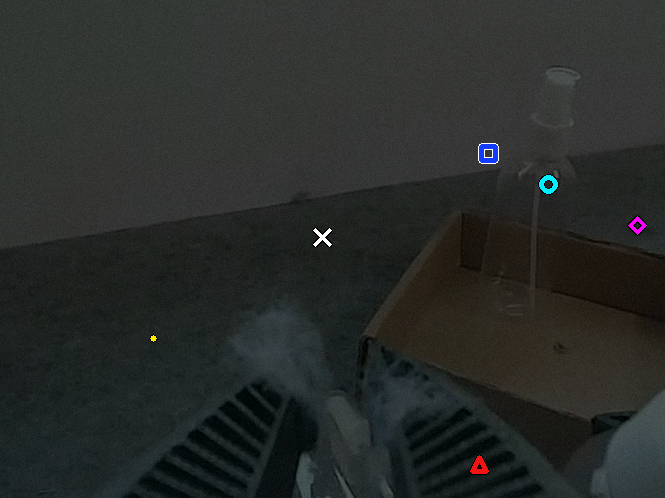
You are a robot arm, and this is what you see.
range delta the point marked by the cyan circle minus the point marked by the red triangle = 27.1 cm
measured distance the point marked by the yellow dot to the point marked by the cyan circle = 23.1 cm
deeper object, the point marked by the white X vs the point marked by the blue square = the point marked by the blue square
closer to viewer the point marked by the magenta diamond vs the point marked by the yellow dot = the point marked by the yellow dot
